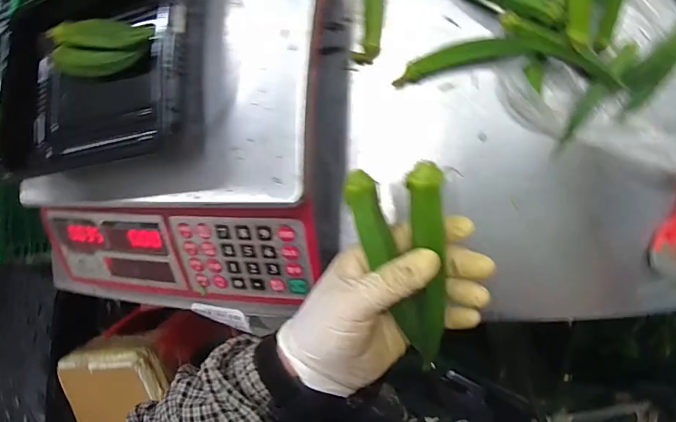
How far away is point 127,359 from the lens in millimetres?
800

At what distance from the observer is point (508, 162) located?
36.3cm

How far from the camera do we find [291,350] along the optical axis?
0.256m

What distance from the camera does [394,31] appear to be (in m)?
0.390

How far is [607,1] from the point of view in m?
0.309

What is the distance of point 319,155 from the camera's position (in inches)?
15.60

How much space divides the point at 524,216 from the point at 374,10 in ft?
0.740

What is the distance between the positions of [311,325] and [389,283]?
0.172 feet

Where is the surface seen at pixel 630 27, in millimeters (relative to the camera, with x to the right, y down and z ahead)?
(261, -176, 328)

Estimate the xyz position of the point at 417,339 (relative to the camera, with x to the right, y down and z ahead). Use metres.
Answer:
(0.047, 0.081, 0.272)

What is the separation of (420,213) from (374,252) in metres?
0.035

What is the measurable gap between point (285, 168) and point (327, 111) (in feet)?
0.397

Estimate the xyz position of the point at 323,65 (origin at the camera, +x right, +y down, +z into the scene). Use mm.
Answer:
(-18, -129, 395)

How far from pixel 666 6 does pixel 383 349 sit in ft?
1.346

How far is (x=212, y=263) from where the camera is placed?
14.54 inches

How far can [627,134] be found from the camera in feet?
1.095

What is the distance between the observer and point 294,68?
28.9 cm
